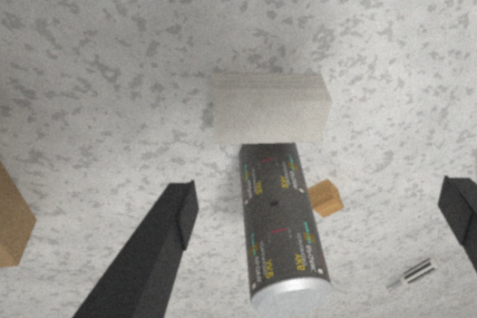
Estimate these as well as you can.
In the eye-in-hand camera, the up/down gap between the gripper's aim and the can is 96mm down.
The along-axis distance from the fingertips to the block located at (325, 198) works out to 180mm.
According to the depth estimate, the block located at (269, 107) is 240mm from the camera.
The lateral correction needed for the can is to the left.
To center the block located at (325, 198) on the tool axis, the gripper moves 28mm right and 157mm down.
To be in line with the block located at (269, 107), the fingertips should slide 22mm left.
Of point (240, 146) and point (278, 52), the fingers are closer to point (278, 52).
